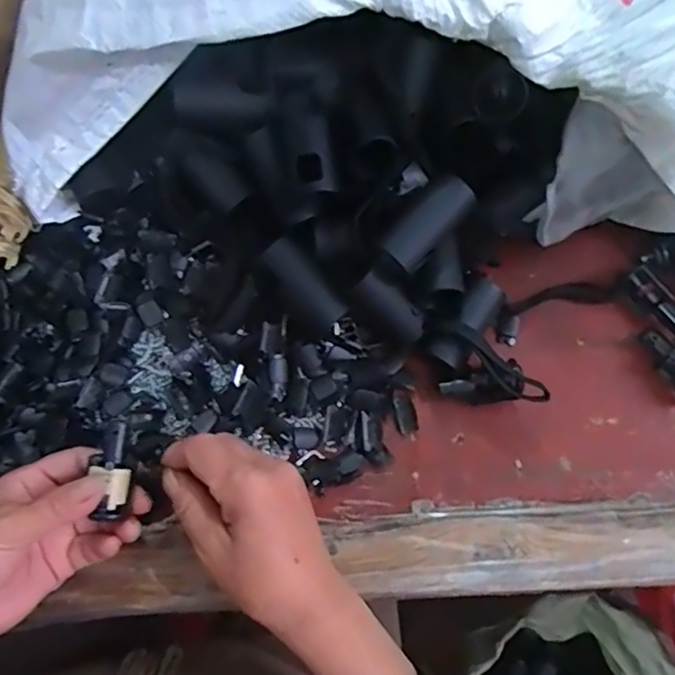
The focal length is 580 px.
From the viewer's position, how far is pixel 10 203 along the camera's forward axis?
1.232 feet

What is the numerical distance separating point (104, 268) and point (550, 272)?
0.303m

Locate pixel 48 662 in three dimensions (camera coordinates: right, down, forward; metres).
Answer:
(-0.205, 0.231, 0.411)

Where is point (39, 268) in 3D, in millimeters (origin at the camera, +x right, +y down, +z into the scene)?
(-199, -46, 391)

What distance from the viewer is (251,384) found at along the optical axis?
1.230ft

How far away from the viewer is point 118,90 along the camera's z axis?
1.110 ft

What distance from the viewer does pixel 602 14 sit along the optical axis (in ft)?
0.990

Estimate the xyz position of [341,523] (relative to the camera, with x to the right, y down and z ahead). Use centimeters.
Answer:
(0.3, 11.8, 36.6)

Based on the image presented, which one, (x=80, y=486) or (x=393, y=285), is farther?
(x=393, y=285)

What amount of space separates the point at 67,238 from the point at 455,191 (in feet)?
0.828

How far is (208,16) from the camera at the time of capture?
0.885ft

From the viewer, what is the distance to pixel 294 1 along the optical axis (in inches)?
10.34

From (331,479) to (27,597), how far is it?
0.180m

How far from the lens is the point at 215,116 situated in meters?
0.350

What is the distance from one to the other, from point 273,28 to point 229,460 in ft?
0.684

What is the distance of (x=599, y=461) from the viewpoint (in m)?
0.373

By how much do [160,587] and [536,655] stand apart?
0.633 m

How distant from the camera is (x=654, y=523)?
34.9 centimetres

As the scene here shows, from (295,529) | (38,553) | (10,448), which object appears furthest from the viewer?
(10,448)

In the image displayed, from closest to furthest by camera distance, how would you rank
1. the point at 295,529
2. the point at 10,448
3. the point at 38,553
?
the point at 295,529, the point at 38,553, the point at 10,448

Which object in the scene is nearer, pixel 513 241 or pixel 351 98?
pixel 351 98

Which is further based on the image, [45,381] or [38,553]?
[45,381]
